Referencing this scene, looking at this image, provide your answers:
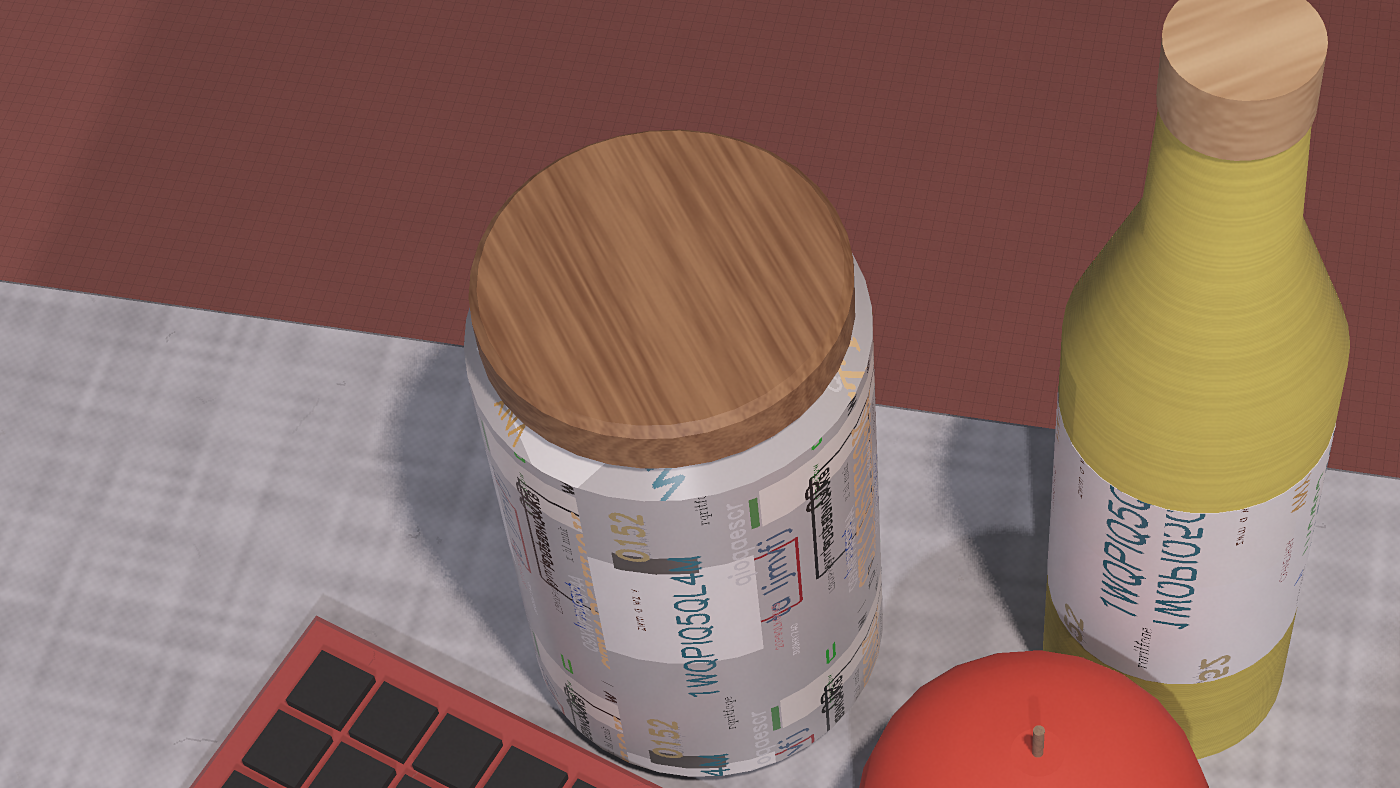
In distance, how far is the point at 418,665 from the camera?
71.1cm

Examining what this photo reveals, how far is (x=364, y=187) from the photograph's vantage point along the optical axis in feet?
6.203

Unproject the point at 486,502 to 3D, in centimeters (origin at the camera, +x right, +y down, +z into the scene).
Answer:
(-5.7, 2.9, 73.8)

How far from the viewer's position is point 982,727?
23.91 inches

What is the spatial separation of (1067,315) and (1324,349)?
2.15 inches

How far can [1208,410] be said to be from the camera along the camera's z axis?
0.561 metres

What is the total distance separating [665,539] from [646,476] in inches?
0.77

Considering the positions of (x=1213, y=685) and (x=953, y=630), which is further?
(x=953, y=630)

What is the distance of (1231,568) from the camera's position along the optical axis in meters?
0.605

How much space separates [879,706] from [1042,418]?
106.4cm

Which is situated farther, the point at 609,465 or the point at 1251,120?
the point at 609,465

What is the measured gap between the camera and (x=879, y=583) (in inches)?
26.65

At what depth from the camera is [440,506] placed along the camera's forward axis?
0.738 m

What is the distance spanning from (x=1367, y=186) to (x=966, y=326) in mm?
288

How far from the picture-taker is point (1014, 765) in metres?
0.600

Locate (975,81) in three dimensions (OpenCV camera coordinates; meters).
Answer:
(0.190, -0.215, 1.905)

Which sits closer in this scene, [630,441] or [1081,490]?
[630,441]

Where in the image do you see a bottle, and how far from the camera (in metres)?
[1202, 384], 0.557 metres
